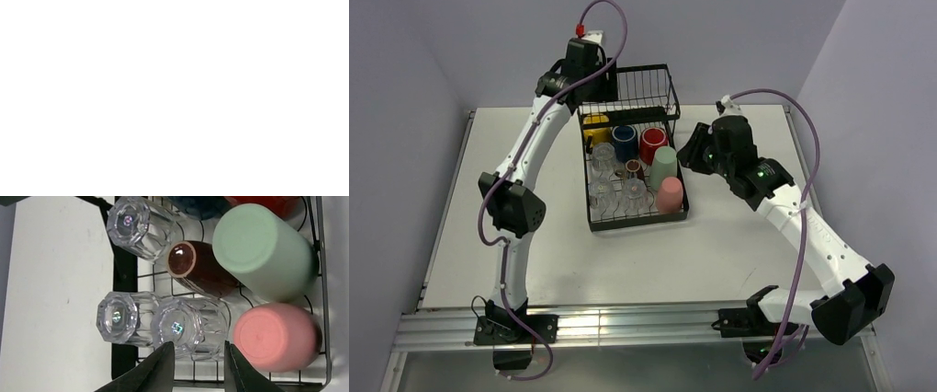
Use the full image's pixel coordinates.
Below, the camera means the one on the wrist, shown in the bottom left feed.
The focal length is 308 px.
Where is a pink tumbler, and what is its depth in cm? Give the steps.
Pixel: (273, 336)
Edge pixels: (277, 303), (277, 372)
Apparent size = 372 - 303 = 69 px
Actual size ≈ 6.3 cm
Distance = focal length · actual size / apparent size = 308 · 6.3 / 69 = 28.1 cm
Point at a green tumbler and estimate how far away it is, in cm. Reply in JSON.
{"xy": [261, 253], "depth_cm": 24.9}
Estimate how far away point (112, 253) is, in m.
0.548
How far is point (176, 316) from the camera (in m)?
0.333
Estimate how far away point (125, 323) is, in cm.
36.9
